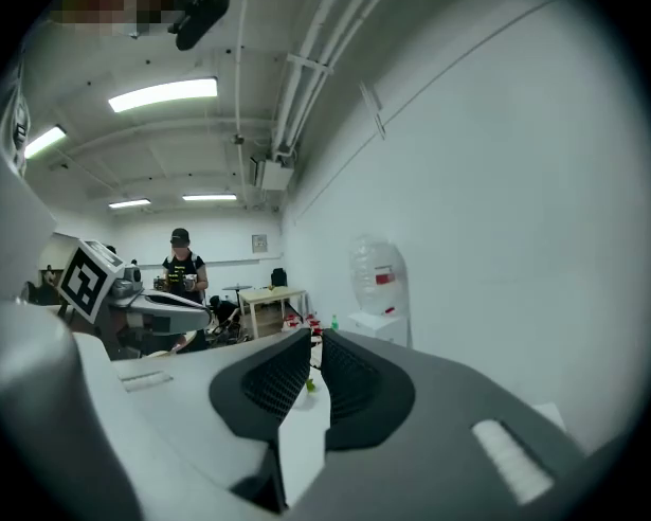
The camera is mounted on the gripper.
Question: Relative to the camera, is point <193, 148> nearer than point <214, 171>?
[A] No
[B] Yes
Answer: [B] Yes

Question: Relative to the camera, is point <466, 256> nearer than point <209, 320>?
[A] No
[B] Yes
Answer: [A] No

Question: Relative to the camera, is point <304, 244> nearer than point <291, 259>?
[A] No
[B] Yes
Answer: [B] Yes

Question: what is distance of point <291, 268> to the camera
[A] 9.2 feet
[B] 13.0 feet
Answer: [B] 13.0 feet

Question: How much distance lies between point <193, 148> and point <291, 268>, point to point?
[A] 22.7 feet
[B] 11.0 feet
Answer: [B] 11.0 feet

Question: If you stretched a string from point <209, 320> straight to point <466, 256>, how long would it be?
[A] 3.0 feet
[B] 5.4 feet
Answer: [A] 3.0 feet

